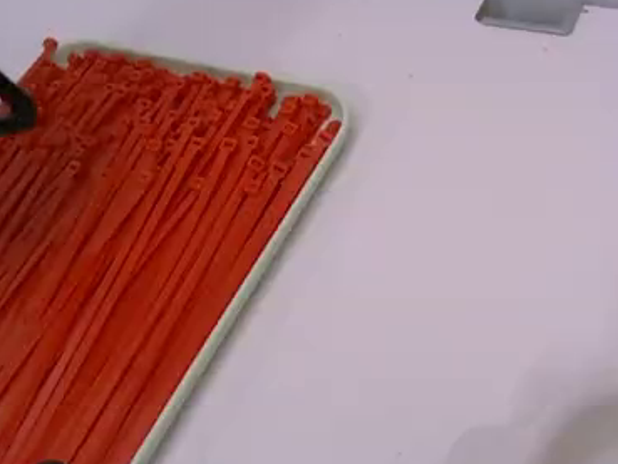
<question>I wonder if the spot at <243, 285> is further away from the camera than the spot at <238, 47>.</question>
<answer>no</answer>
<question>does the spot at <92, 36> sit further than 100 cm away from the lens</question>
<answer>no</answer>
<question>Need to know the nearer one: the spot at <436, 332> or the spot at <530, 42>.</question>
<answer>the spot at <436, 332></answer>
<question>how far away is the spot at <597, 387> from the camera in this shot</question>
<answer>around 26.9 cm</answer>
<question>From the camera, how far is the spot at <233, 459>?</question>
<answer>around 30.0 cm</answer>
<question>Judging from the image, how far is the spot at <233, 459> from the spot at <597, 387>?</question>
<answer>around 16.5 cm</answer>
